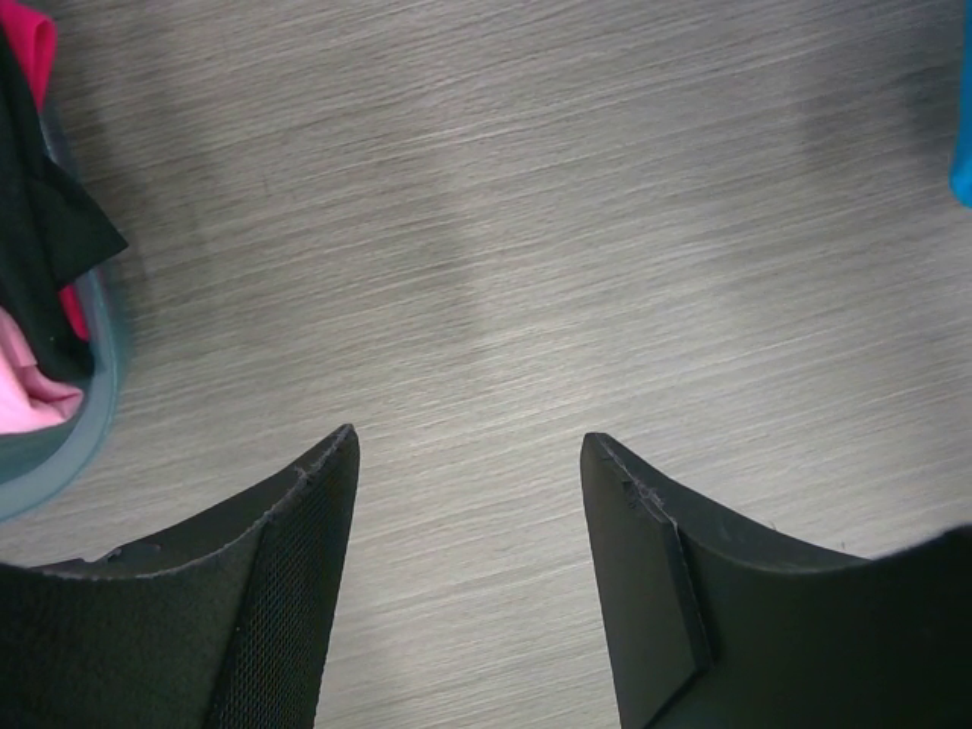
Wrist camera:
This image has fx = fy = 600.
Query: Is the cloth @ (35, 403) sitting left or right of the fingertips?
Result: left
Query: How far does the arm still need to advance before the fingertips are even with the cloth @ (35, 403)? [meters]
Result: 0.074 meters
